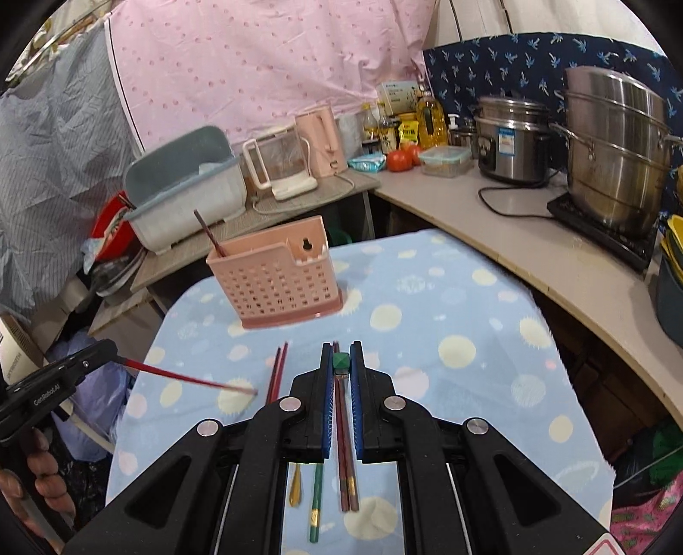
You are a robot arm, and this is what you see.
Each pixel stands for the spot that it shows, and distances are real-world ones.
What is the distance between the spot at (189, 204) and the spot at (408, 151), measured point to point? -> about 0.744 m
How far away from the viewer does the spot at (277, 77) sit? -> about 0.781 m
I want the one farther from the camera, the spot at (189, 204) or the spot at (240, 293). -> the spot at (189, 204)
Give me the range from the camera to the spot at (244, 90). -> about 0.761 m
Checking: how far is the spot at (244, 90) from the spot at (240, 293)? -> about 0.823 m
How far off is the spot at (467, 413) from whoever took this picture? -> about 0.252 m
